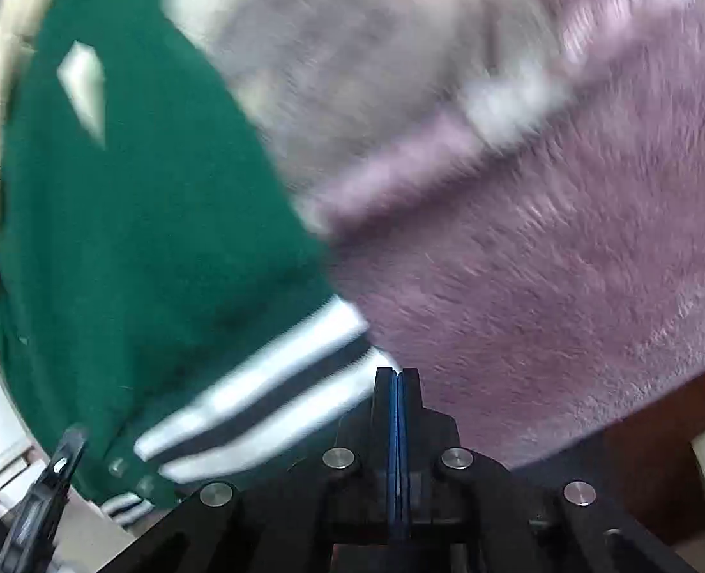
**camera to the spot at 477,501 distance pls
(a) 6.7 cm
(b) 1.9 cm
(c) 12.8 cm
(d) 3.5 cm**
a

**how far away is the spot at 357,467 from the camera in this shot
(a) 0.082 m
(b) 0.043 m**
a

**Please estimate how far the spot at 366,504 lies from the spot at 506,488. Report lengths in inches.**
1.1 in

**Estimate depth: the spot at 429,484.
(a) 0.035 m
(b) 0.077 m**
b

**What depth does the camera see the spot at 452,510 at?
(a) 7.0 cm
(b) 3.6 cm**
a

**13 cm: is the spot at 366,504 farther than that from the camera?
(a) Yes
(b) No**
b

